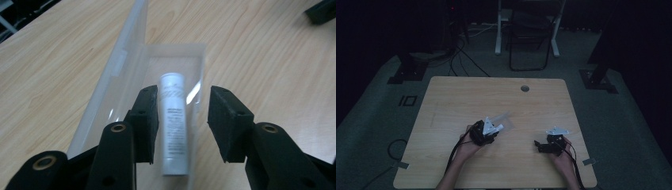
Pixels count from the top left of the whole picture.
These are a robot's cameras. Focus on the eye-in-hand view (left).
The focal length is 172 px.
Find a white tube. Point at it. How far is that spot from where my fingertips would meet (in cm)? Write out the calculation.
Where the fingertips would meet: pixel (183, 104), depth ~ 11.2 cm
White tube: pixel (173, 130), depth ~ 12.3 cm
Forward = object depth - fingertip depth = 12.3 - 11.2 = 1.1 cm
Right of the fingertips ~ -0.6 cm
Down from the fingertips ~ 1.9 cm
Straight-line distance = sqrt(forward**2 + right**2 + down**2) = sqrt(1.1**2 + (-0.6)**2 + 1.9**2) = 2.3 cm
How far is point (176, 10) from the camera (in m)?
0.255
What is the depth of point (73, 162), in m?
0.064
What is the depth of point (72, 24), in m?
0.292
